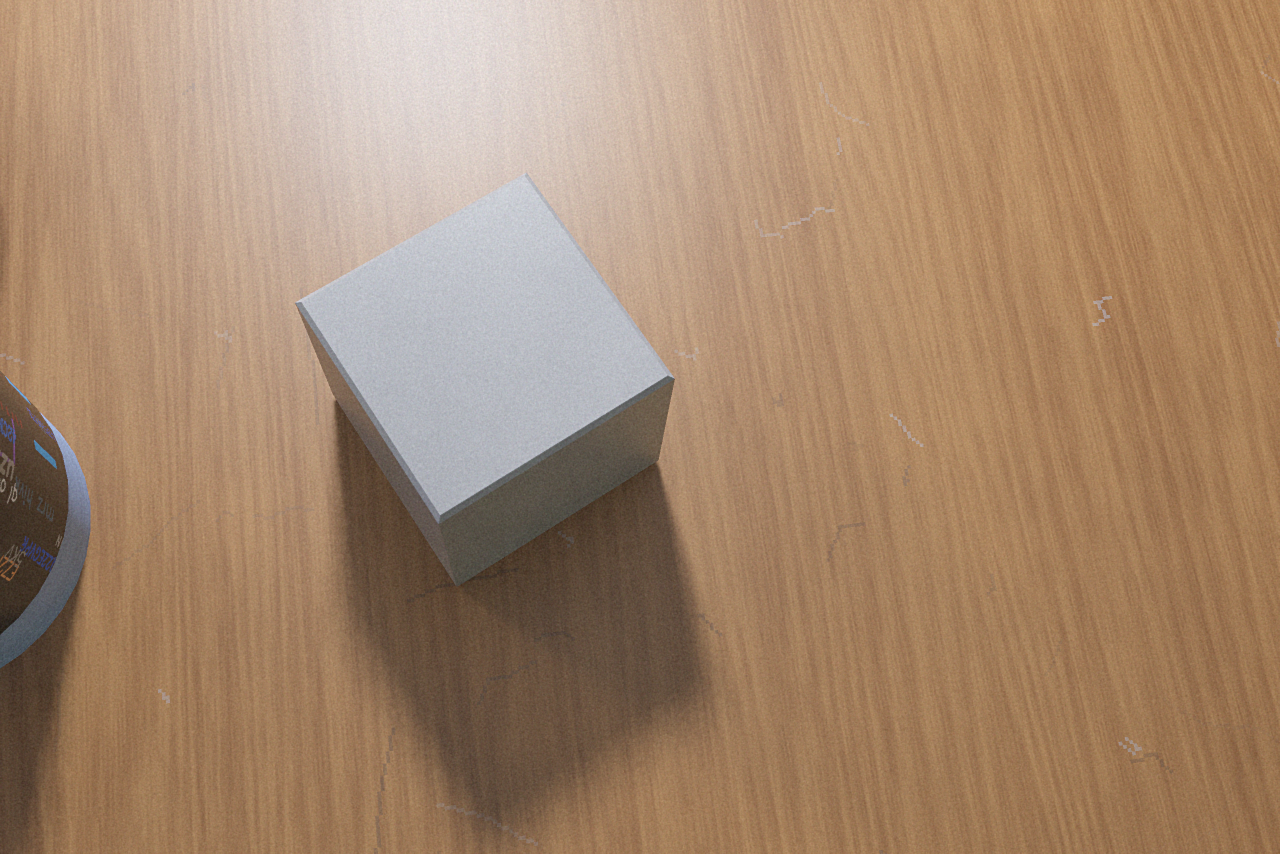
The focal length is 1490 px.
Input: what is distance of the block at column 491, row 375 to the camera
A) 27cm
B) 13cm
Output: A) 27cm
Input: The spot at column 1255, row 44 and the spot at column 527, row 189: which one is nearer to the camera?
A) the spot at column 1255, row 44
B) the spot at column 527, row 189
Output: B) the spot at column 527, row 189
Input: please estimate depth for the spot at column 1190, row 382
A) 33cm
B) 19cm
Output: A) 33cm
